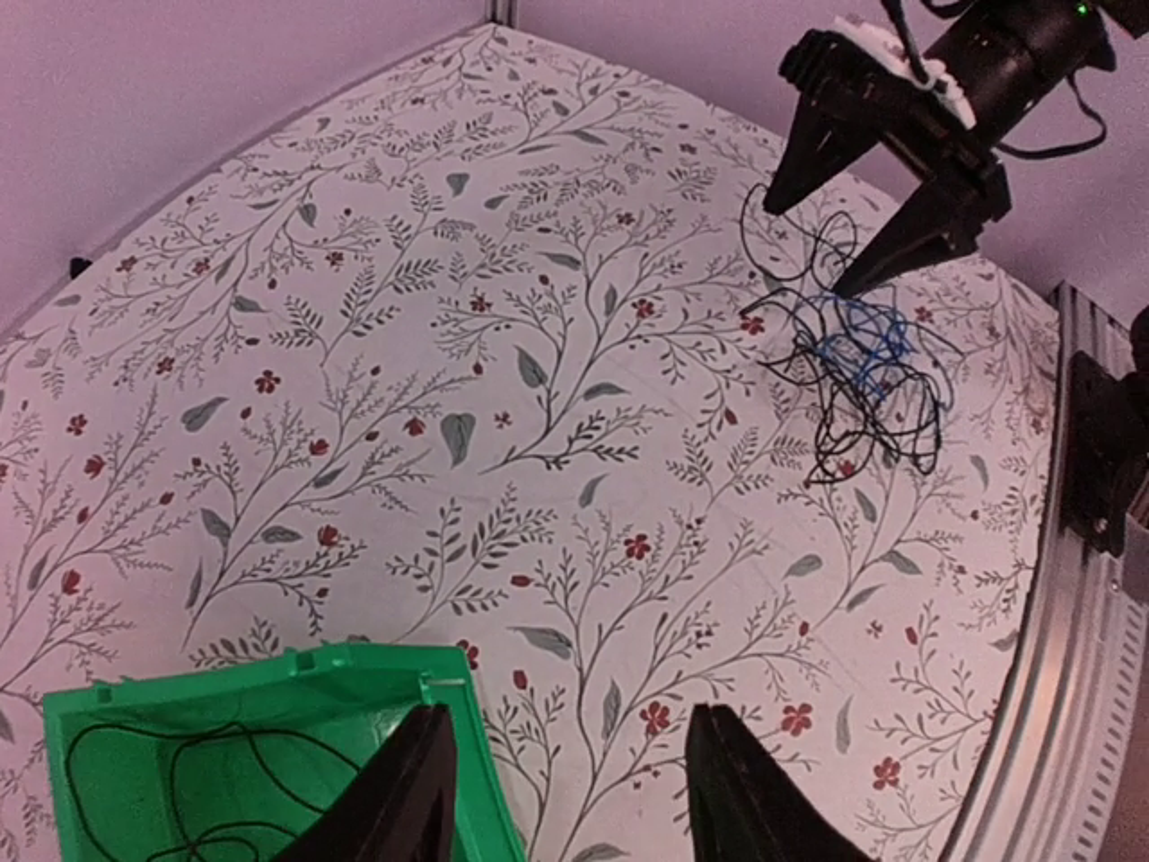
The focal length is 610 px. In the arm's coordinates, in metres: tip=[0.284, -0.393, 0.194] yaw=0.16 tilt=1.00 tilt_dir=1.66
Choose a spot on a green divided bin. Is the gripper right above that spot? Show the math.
Green divided bin: at (342, 695)
Where the gripper would land: (529, 751)
Error right in the image ≈ -0.080 m
Error up in the image ≈ 0.017 m
Image right, in the arm's axes = (cos(yaw), sin(yaw)) = (cos(0.16), sin(0.16)) = (0.987, 0.159)
Image up, in the arm's axes = (-sin(yaw), cos(yaw)) = (-0.159, 0.987)
Move = error right × image right + error up × image up = -0.080 × (0.987, 0.159) + 0.017 × (-0.159, 0.987) = (-0.082, 0.004) m
Goal = tip + move = (0.284, -0.393) + (-0.082, 0.004) = (0.202, -0.389) m
Length of the move = √((-0.082)² + 0.004²) = 0.082 m
Lined up (within 0.02 m)? 0.082 ≥ 0.02, so no
